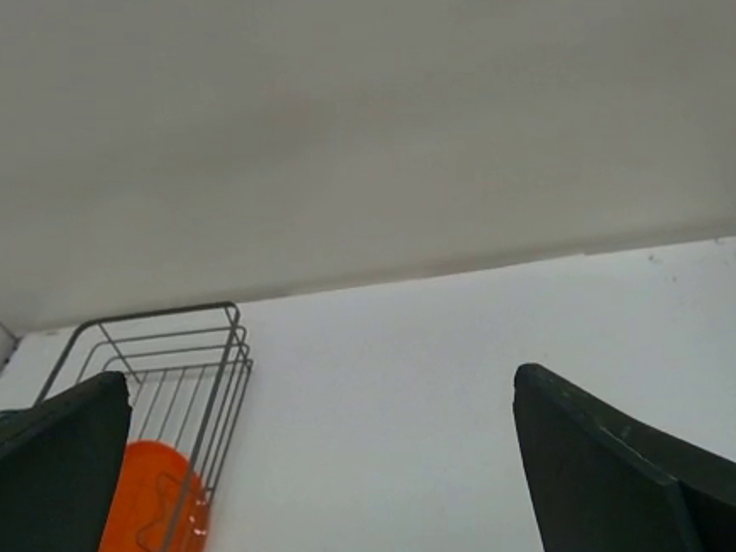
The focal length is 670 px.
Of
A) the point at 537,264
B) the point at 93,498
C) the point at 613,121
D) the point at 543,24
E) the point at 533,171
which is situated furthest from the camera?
the point at 537,264

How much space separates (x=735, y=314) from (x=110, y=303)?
86.7 centimetres

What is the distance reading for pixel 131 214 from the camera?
0.915 metres

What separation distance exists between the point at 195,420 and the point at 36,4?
521mm

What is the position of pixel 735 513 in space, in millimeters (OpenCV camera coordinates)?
(38, 24, 69)

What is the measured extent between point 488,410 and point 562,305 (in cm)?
17.5

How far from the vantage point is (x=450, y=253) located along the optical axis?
2.975 feet

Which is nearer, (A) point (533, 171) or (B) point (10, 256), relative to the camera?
(A) point (533, 171)

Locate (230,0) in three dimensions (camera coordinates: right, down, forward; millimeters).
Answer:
(-144, -287, 699)

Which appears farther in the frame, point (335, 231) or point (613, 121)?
point (335, 231)

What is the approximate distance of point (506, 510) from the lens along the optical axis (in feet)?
2.120

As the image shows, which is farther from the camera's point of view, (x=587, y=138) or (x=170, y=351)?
(x=170, y=351)

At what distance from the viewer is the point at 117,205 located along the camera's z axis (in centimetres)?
90.5

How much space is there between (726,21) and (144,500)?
75.0 centimetres

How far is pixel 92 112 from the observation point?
808 mm

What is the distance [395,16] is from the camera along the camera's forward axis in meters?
0.695

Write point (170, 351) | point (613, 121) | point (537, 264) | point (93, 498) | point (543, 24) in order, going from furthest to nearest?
point (170, 351), point (537, 264), point (613, 121), point (543, 24), point (93, 498)

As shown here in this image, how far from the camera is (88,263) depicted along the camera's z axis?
99.0 centimetres

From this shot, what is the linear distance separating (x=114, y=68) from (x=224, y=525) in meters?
0.534

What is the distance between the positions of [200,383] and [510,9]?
596mm

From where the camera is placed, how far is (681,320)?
76.1 centimetres

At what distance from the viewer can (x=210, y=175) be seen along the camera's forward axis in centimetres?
85.6

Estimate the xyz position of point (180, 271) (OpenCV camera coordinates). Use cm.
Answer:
(-27.9, -0.6, 98.1)
